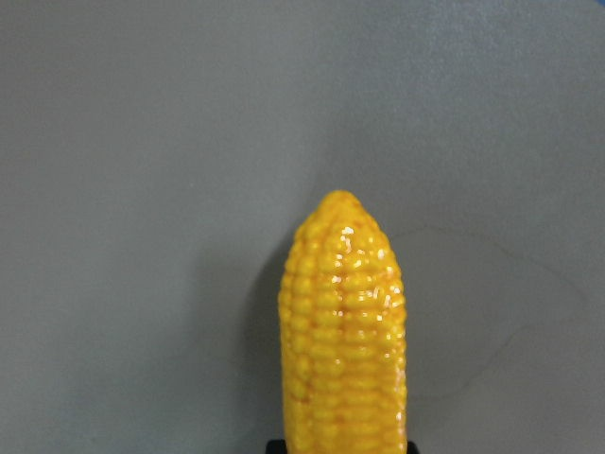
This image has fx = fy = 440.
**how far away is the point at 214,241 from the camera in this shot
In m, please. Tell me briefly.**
Close to 0.164 m.

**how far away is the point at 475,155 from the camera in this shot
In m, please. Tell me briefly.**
Close to 0.157 m.

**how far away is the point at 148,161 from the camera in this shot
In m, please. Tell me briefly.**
Close to 0.161 m.

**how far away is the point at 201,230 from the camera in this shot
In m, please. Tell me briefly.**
Close to 0.164 m.

